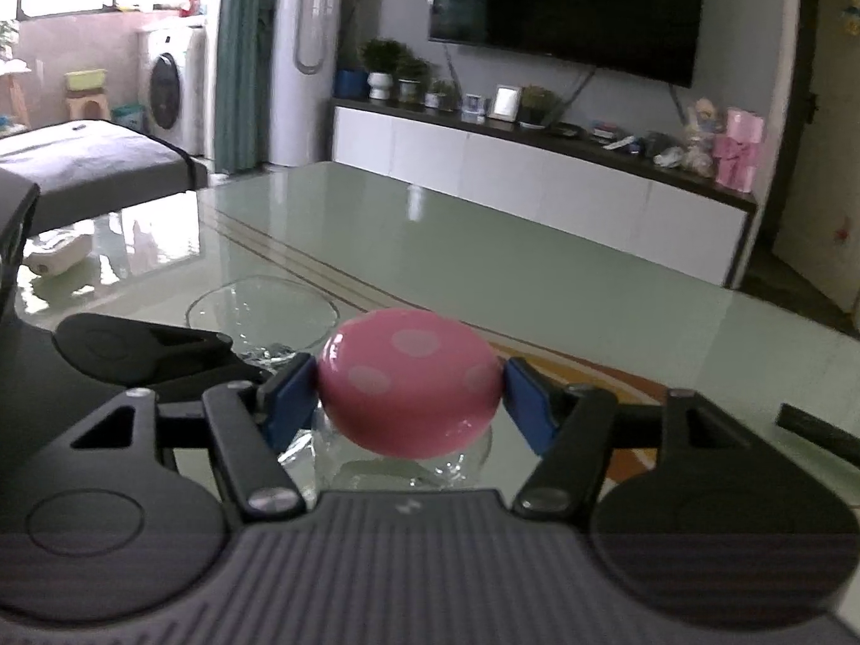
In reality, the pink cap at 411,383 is 5cm wide.
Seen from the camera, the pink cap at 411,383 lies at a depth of 12cm.
